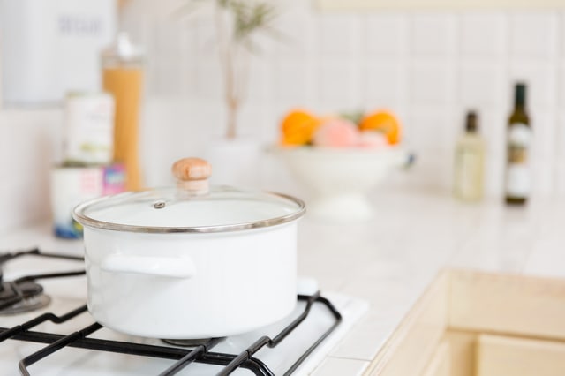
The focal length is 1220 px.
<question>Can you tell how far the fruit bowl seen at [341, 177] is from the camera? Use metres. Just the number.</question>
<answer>2.06</answer>
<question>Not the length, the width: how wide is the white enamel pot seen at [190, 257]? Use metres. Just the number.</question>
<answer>0.20</answer>
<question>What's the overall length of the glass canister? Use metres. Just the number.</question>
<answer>0.27</answer>
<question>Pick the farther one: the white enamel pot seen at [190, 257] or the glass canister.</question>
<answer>glass canister</answer>
